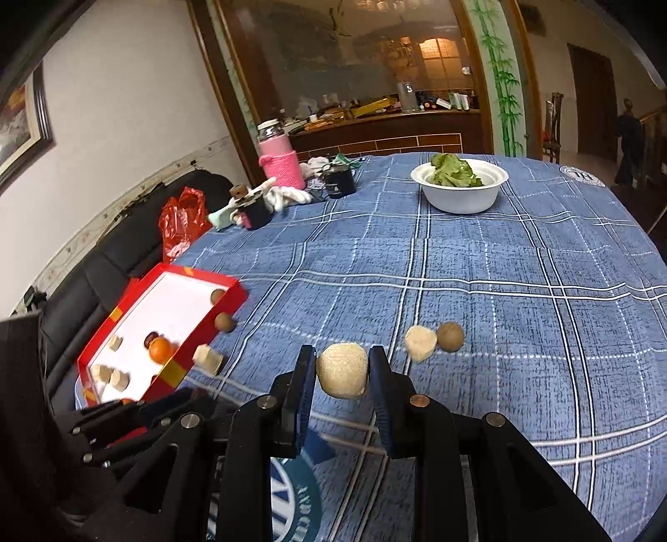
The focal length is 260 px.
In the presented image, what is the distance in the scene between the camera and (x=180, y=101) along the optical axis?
1120 millimetres

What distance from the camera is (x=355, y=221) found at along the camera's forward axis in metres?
0.368

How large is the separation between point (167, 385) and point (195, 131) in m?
1.803

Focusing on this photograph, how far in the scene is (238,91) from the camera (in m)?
1.233

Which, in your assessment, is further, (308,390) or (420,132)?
(420,132)

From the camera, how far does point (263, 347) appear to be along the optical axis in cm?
23.0

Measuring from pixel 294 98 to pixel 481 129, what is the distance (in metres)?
1.073

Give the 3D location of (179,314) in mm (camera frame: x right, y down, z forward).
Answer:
(-223, 38, 306)

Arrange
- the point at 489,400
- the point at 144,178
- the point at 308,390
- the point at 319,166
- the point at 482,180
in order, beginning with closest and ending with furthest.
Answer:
the point at 308,390, the point at 489,400, the point at 482,180, the point at 319,166, the point at 144,178

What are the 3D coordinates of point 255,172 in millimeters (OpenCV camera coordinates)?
(-602, -806, 1619)

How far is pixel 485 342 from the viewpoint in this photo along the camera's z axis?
0.178 metres

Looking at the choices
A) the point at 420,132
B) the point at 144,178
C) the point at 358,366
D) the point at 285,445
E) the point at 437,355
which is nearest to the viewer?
the point at 285,445

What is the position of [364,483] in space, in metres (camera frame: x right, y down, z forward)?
(0.015, 0.122, 0.124)

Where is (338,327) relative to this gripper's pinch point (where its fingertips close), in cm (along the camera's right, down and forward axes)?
(-0.3, 0.0, 10.2)

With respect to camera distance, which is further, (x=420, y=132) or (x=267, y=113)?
(x=267, y=113)

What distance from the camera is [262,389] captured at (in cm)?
19.6

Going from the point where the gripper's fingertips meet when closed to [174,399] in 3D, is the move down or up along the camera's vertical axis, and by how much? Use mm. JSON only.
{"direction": "down", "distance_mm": 47}

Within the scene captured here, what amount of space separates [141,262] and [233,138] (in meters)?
1.001

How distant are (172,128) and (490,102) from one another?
1.784m

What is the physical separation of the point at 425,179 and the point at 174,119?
1717mm

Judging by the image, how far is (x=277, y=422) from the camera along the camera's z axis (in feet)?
0.228

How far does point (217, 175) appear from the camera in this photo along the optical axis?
1.360 m

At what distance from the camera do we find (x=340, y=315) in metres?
0.242

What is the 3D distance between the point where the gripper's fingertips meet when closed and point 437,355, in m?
0.093

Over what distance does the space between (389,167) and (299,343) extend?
0.449 meters

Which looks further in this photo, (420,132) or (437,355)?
(420,132)

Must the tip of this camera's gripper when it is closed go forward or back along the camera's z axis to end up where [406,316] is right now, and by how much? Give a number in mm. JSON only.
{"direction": "forward", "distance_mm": 91}
